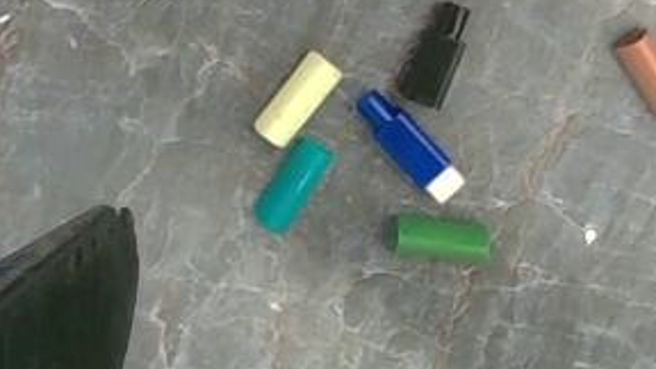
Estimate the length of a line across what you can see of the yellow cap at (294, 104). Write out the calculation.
Physical size ~ 3.1 cm
Edges: (266, 141), (328, 61)
Apparent size = sqrt((328 - 266)**2 + (141 - 61)**2) = 101 px
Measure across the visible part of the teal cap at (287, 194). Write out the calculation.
Physical size ~ 3.1 cm
Edges: (267, 225), (321, 144)
Apparent size = sqrt((321 - 267)**2 + (225 - 144)**2) = 97 px
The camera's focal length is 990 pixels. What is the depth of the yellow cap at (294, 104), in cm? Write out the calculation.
Depth = focal length * physical size / apparent size = 990 * 3.1 / 101 = 30.4 cm
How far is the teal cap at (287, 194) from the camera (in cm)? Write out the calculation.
Depth = focal length * physical size / apparent size = 990 * 3.1 / 97 = 31.6 cm
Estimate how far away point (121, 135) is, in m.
0.31
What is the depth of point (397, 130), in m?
0.31
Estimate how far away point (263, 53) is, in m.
0.31
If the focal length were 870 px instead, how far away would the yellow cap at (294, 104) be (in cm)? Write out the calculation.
Depth = focal length * physical size / apparent size = 870 * 3.1 / 101 = 26.7 cm
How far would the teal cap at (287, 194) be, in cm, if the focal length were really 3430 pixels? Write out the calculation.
Depth = focal length * physical size / apparent size = 3430 * 3.1 / 97 = 109.6 cm
